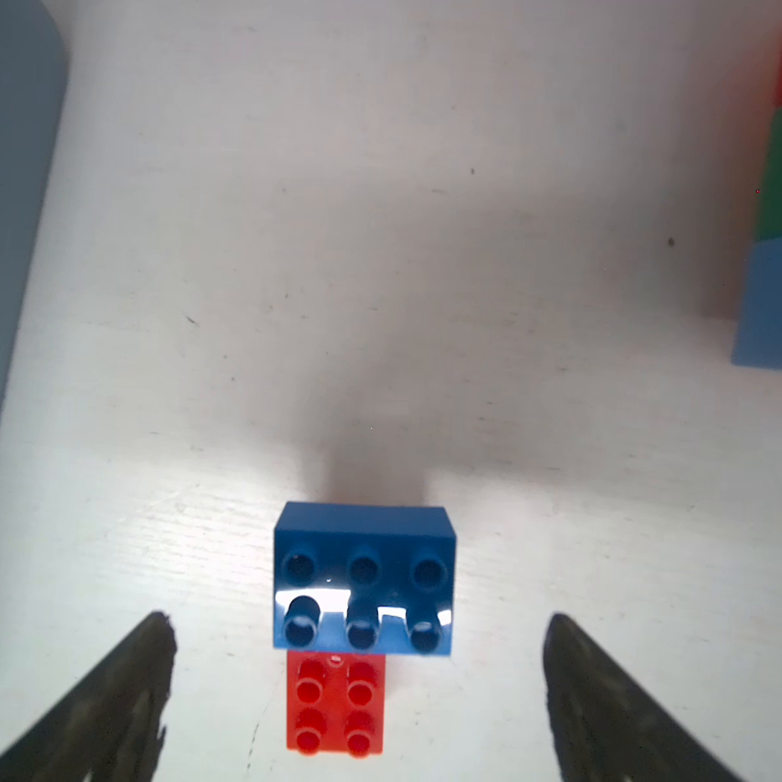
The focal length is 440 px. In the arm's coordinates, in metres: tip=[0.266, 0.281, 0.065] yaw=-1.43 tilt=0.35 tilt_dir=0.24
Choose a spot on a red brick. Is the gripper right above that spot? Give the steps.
Red brick: pixel (335, 704)
Spot straight below the gripper: (353, 592)
Error right in the image ~ -0.006 m
Error up in the image ~ -0.049 m
Image right, in the arm's axes = (cos(yaw), sin(yaw)) = (cos(-1.43), sin(-1.43)) = (0.140, -0.990)
Image up, in the arm's axes = (-sin(yaw), cos(yaw)) = (0.990, 0.140)
Move = error right * image right + error up * image up = -0.006 * (0.140, -0.990) + (-0.049) * (0.990, 0.140) = (-0.049, -0.001) m
Goal = tip + move = (0.266, 0.281) + (-0.049, -0.001) = (0.217, 0.280) m
Length of the move = sqrt((-0.049)**2 + (-0.001)**2) = 0.049 m
Lined up (within 0.02 m)? 0.049 >= 0.02, so no
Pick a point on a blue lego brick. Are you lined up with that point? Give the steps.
Blue lego brick: pixel (363, 582)
Spot straight below the gripper: (353, 592)
Error right in the image ~ 0.002 m
Error up in the image ~ 0.003 m
Image right, in the arm's axes = (cos(yaw), sin(yaw)) = (cos(-1.43), sin(-1.43)) = (0.140, -0.990)
Image up, in the arm's axes = (-sin(yaw), cos(yaw)) = (0.990, 0.140)
Move = error right * image right + error up * image up = 0.002 * (0.140, -0.990) + 0.003 * (0.990, 0.140) = (0.003, -0.002) m
Goal = tip + move = (0.266, 0.281) + (0.003, -0.002) = (0.269, 0.279) m
Length of the move = sqrt(0.003**2 + (-0.002)**2) = 0.004 m
Lined up (within 0.02 m)? 0.004 < 0.02, so yes
